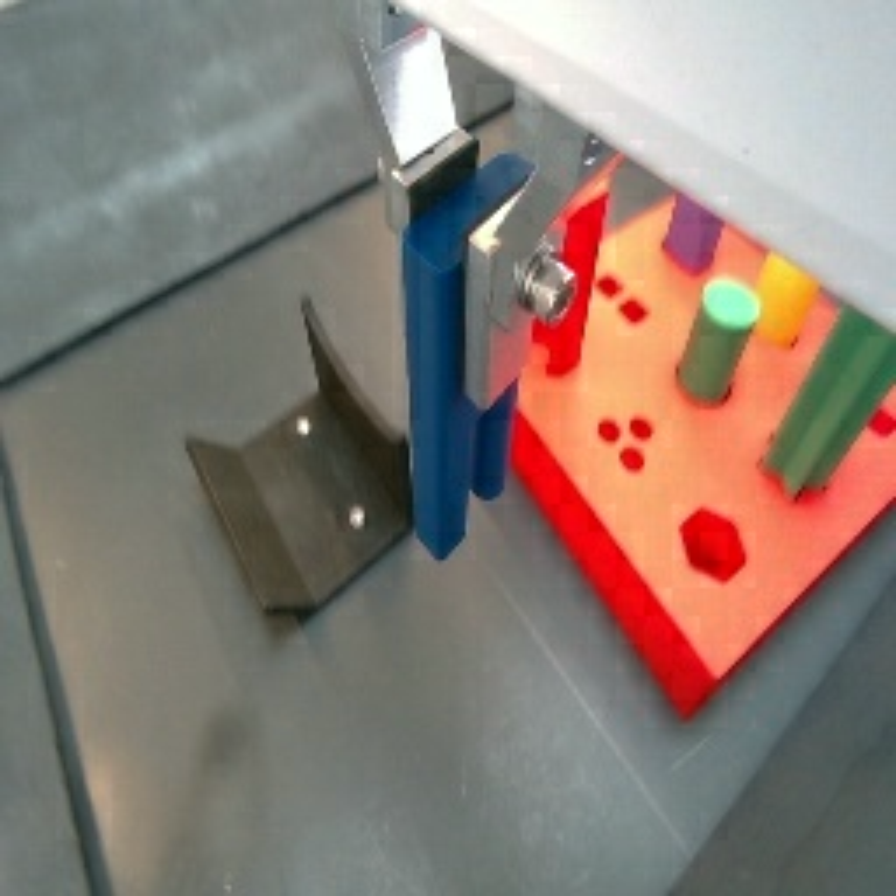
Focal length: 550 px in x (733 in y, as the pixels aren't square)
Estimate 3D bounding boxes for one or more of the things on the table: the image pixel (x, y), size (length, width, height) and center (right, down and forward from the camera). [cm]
black metal bracket: [316, 495]; [11.7, 10.4, 6.0]; [-9.9, 1.3, 35.7] cm

